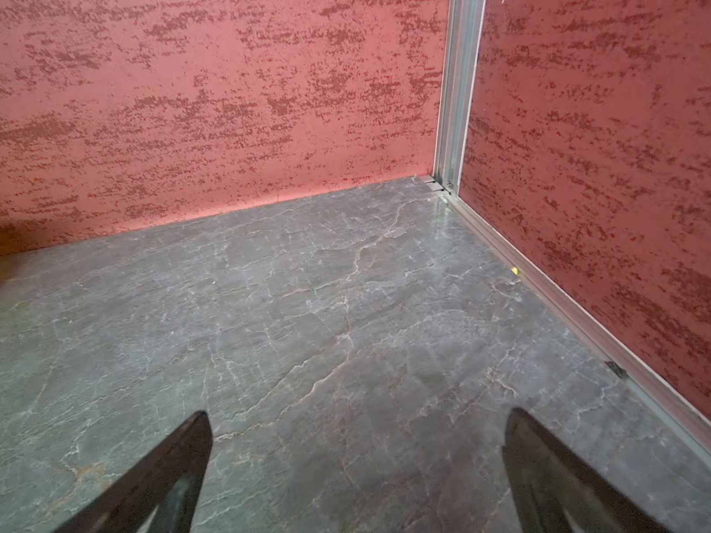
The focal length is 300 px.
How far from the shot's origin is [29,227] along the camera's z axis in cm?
39.8

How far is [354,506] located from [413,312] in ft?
0.464

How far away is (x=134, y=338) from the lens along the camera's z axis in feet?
0.862

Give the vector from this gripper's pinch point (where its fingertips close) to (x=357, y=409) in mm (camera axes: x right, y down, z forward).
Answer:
(4, 43, 112)

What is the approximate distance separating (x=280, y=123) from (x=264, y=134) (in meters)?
0.026

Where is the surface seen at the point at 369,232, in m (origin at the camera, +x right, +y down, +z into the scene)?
(0.016, -0.038, 0.361)

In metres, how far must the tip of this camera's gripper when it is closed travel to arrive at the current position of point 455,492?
0.117

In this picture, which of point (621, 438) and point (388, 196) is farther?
point (388, 196)

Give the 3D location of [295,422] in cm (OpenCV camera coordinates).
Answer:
(-4.1, 9.8, 20.3)

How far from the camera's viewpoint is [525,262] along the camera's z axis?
0.375 metres

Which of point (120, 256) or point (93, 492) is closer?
point (93, 492)

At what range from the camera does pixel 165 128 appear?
37.1cm

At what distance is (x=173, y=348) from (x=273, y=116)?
29.5cm

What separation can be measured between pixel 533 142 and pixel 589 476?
35.0 centimetres

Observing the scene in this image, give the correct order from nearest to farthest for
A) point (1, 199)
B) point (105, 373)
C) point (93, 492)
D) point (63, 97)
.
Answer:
point (93, 492), point (105, 373), point (63, 97), point (1, 199)

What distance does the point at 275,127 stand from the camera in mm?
405

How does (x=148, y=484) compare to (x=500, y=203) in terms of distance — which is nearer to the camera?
(x=148, y=484)

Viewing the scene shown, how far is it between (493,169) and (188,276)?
404 millimetres

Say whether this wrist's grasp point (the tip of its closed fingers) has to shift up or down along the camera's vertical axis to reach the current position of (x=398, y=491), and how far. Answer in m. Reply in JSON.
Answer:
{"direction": "down", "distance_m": 0.070}

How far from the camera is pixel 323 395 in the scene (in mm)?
216

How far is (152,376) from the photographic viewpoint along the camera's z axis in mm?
233

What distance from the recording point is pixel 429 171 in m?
0.512

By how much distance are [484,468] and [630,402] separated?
11.0 cm

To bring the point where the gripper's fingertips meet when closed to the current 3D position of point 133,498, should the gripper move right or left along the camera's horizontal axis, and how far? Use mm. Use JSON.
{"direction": "left", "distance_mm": 48}

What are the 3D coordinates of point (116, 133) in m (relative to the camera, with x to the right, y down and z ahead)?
(-0.294, -0.154, 0.360)

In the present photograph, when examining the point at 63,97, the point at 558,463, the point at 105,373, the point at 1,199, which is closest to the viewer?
the point at 558,463

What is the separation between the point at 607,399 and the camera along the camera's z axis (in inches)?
7.92
